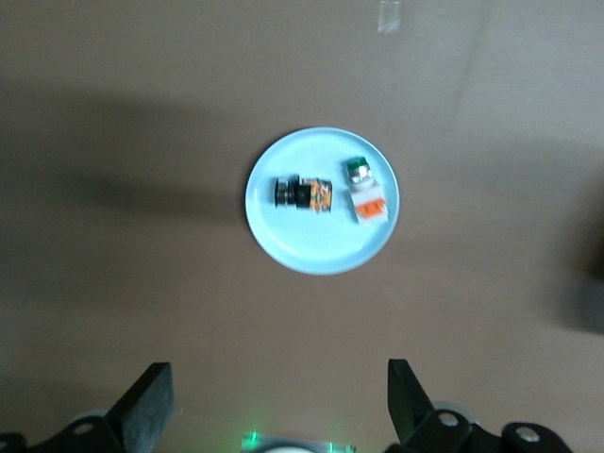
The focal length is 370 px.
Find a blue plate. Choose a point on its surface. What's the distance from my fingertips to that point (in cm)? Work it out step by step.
Where the fingertips would meet: at (282, 368), depth ≈ 16.4 cm
Blue plate: at (311, 243), depth ≈ 47.4 cm
Forward = object depth - fingertip depth = 47.4 - 16.4 = 31.0 cm
Right of the fingertips ≈ 1.9 cm
Down from the fingertips ≈ -4.6 cm
Straight-line distance = √(forward² + right² + down²) = √(31.0² + 1.9² + (-4.6)²) = 31.4 cm
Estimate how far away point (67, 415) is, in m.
0.607
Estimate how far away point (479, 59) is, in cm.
39.2
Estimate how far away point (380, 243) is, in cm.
46.1
